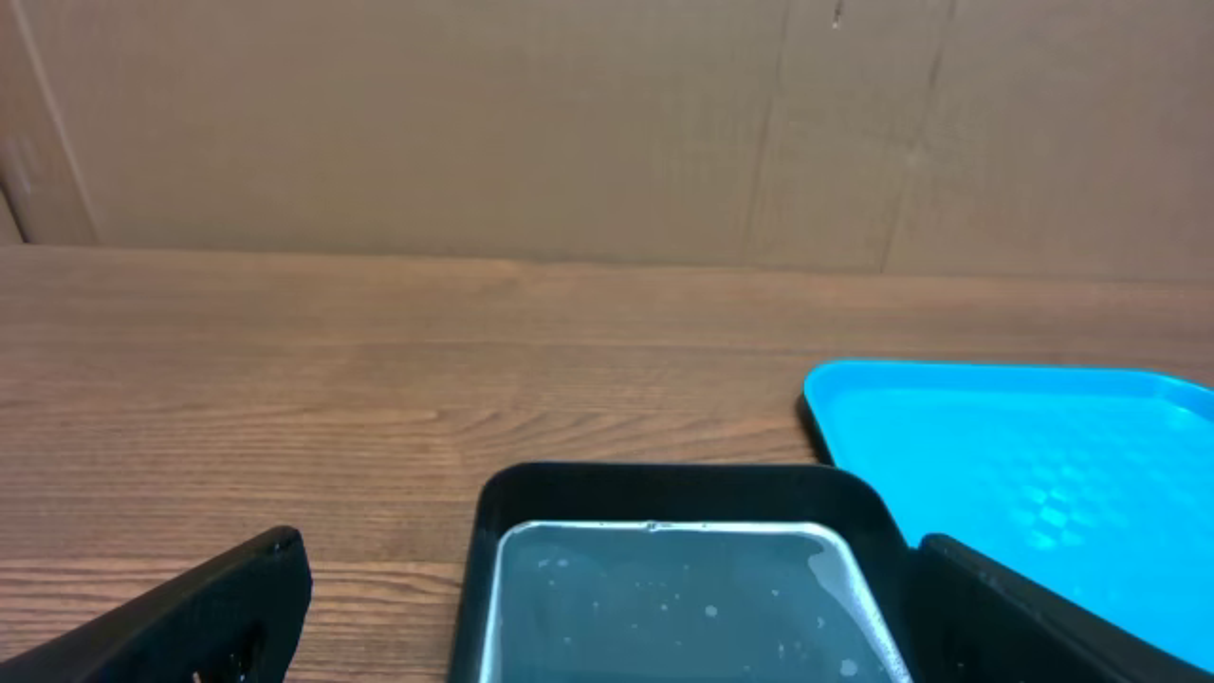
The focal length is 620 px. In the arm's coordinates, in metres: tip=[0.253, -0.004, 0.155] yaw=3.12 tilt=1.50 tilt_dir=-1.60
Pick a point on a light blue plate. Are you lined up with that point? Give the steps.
Light blue plate: pixel (1038, 461)
Where the gripper would land if it went straight down: below the image
Offset right in the image ≈ 0.273 m
Offset up in the image ≈ 0.223 m
Image right, in the arm's axes = (cos(yaw), sin(yaw)) = (cos(3.12), sin(3.12)) = (-1.000, 0.022)
Image up, in the arm's axes = (-sin(yaw), cos(yaw)) = (-0.022, -1.000)
Move = offset right * image right + offset up * image up = 0.273 * (-1.000, 0.022) + 0.223 * (-0.022, -1.000) = (-0.278, -0.217) m
Target = tip + move = (0.253, -0.004) + (-0.278, -0.217) = (-0.025, -0.221) m
Distance to move = sqrt((-0.278)^2 + (-0.217)^2) = 0.353 m
Lined up (within 0.02 m)? 0.353 >= 0.02, so no
